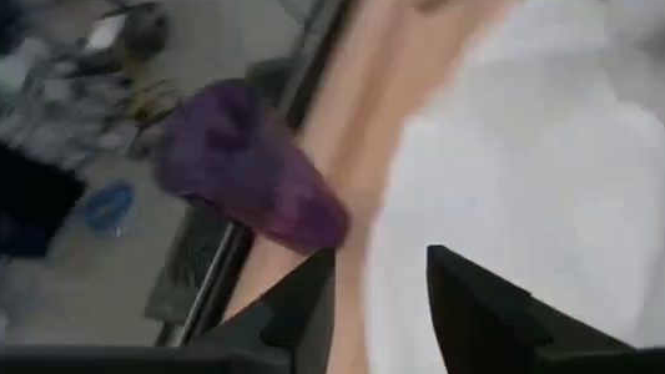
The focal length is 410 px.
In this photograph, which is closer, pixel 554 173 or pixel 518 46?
pixel 554 173

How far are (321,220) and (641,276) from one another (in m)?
0.220

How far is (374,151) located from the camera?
395 mm

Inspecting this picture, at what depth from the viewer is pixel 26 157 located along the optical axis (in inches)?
78.23

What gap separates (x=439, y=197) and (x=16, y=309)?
2.370 metres

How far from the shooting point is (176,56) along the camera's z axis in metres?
2.453

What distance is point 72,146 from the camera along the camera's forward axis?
2343mm

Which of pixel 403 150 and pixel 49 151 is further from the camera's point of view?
pixel 49 151

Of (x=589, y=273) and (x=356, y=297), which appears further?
(x=356, y=297)

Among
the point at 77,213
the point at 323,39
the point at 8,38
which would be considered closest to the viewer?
the point at 323,39

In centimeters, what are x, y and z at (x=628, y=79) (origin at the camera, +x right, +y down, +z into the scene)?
(23.6, -8.6, 31.3)

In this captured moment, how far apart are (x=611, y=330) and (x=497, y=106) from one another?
20.0cm

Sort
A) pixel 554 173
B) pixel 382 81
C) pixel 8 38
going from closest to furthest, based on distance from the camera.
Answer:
pixel 554 173 → pixel 382 81 → pixel 8 38

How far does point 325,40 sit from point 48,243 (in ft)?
7.326

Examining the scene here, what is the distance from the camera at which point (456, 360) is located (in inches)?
3.30

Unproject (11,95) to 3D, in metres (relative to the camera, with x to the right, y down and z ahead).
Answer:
(-1.632, -0.467, 2.113)

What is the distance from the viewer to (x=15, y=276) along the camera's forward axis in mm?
2120

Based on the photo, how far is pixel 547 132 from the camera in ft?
1.057

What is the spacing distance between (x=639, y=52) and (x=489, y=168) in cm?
15.3

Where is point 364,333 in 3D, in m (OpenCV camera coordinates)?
(0.026, 0.115, 0.313)

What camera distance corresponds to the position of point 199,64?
2297 millimetres

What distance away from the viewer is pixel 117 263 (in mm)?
1792

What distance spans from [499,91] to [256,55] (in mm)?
1906
